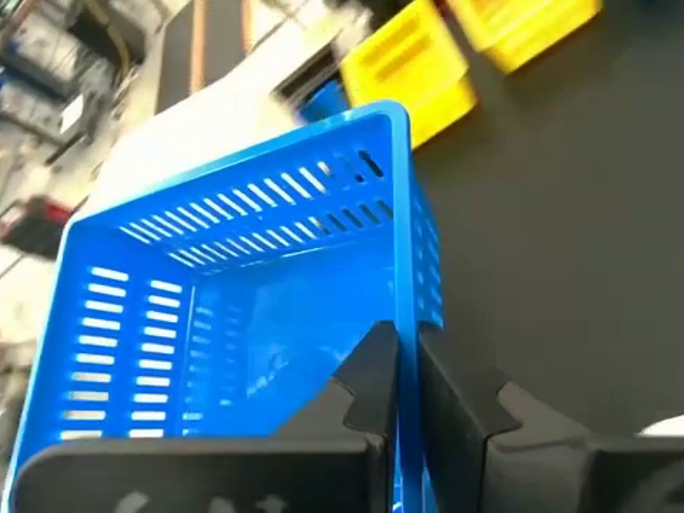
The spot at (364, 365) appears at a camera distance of 8.0 cm.
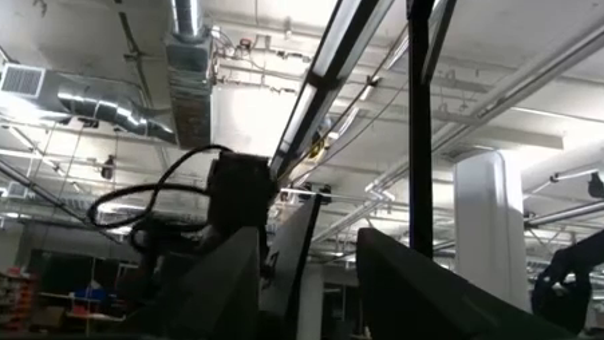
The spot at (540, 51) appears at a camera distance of 279.5 cm.
